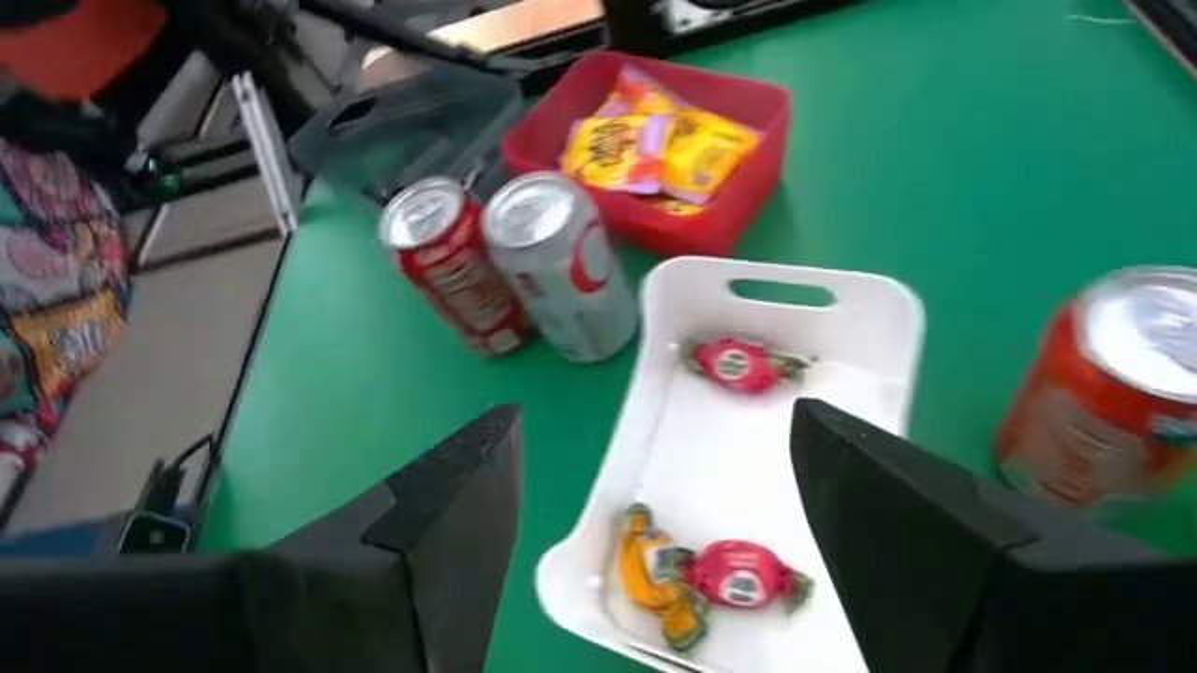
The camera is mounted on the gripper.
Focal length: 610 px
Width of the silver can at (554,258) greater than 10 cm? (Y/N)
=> N
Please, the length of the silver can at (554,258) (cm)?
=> 12.6 cm
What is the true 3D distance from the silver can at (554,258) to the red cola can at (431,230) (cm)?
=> 7.7 cm
